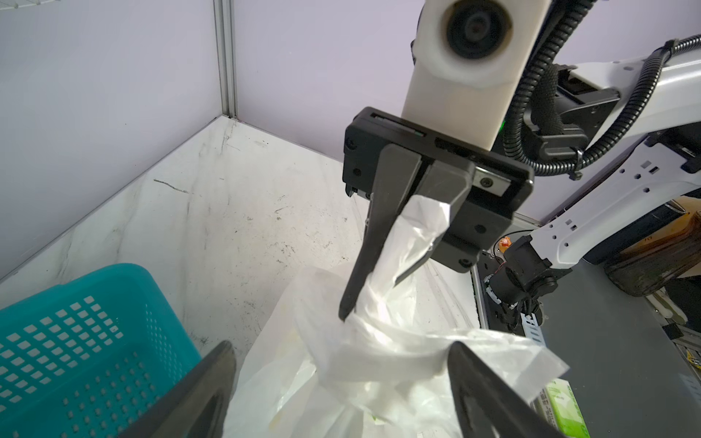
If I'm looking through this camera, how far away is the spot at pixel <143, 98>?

45.7 centimeters

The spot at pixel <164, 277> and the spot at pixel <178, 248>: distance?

5.0 centimeters

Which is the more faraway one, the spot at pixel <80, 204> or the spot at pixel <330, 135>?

the spot at pixel <330, 135>

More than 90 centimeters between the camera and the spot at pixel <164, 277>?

no

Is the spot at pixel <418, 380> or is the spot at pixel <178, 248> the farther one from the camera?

the spot at pixel <178, 248>

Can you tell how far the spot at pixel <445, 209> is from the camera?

9.9 centimeters

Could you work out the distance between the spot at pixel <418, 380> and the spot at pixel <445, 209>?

6.4 centimeters

